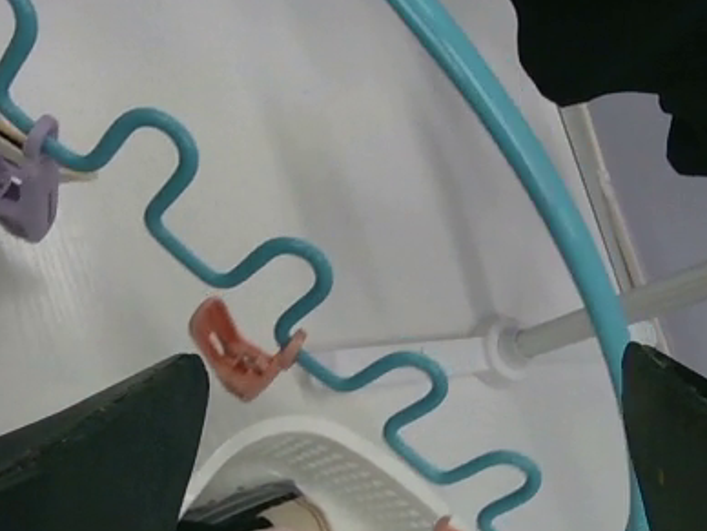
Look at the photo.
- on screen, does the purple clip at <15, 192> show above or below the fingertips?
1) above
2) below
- 1) above
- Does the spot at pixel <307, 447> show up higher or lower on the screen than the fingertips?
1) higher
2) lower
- 2) lower
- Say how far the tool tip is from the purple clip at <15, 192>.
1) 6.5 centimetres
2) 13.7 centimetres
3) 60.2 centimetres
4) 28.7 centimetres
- 2) 13.7 centimetres
